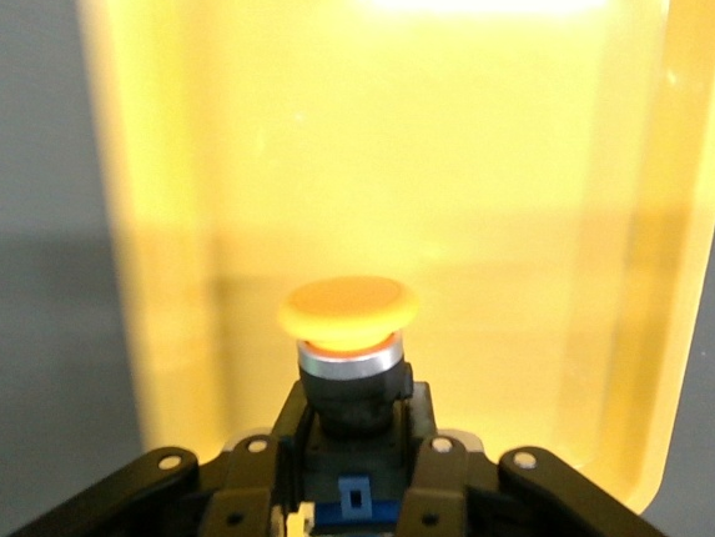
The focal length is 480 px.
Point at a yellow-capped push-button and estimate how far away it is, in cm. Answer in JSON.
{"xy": [345, 315], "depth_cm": 12.6}
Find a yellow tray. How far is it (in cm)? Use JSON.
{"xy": [488, 125], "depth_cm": 23.3}
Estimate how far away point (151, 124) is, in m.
0.188
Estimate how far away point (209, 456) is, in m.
0.243
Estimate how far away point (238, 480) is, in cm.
10.5
